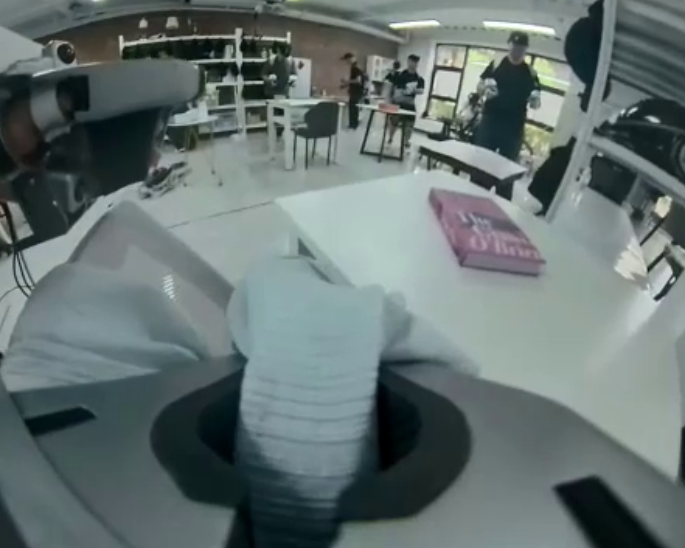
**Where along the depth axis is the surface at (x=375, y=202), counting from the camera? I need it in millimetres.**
It's roughly 488 mm from the lens.

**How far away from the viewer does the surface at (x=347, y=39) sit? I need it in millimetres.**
3531 mm.

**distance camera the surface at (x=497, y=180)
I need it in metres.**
Maybe 1.184 m.

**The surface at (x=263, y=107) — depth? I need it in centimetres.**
About 366.6 cm.

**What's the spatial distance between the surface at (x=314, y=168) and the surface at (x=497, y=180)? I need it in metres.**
~2.168 m

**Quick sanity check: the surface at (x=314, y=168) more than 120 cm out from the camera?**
Yes

